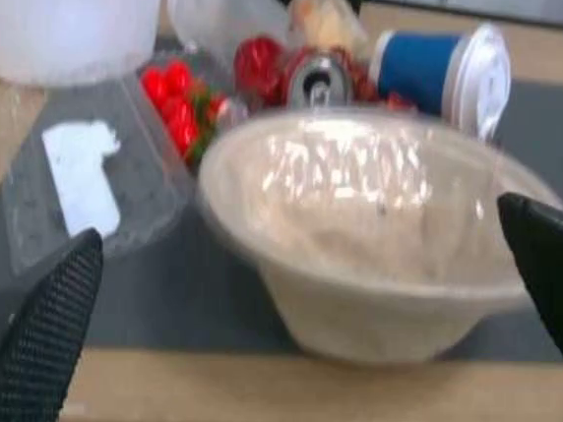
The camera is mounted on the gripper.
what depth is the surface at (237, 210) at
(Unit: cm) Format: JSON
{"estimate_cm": 24.0}
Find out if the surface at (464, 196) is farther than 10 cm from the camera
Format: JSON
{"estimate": true}
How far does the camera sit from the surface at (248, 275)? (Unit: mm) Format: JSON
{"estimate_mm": 294}
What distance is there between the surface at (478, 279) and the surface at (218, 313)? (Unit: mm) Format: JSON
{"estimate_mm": 146}
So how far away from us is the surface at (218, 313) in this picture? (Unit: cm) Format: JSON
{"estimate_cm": 26.9}
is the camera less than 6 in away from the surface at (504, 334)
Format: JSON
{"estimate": false}
